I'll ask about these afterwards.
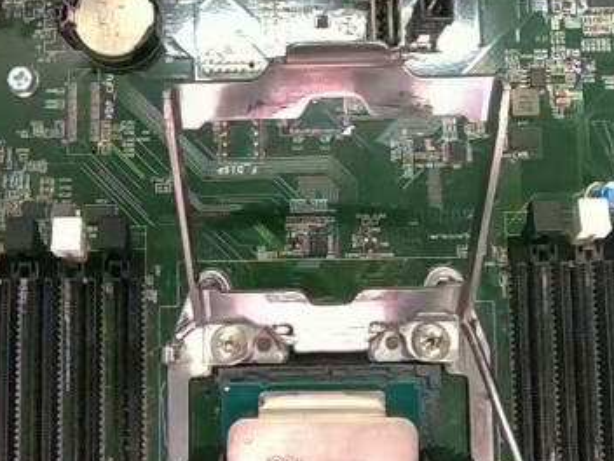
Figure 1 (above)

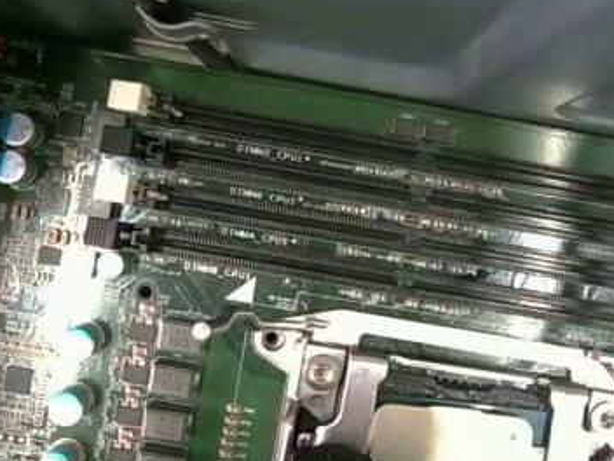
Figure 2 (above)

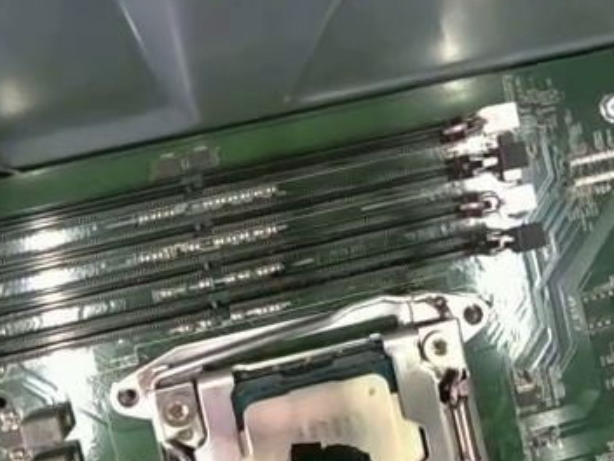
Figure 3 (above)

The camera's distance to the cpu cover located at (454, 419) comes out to 18.4 centimetres.
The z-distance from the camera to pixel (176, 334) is 18.1 centimetres.
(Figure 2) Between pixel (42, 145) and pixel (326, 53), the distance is 7.2 centimetres.
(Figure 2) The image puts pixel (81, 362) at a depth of 16.6 centimetres.
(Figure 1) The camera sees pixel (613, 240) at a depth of 16.0 centimetres.
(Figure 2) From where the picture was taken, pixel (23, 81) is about 16.5 centimetres away.
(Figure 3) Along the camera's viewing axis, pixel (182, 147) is 18.0 centimetres out.
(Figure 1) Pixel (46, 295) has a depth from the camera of 16.1 centimetres.
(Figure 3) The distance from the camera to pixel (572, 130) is 19.3 centimetres.
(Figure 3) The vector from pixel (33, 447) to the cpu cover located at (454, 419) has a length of 10.8 centimetres.
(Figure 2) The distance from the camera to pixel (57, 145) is 16.6 centimetres.
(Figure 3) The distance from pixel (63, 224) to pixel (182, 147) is 3.6 centimetres.
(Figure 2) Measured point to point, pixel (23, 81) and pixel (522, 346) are 13.8 centimetres apart.
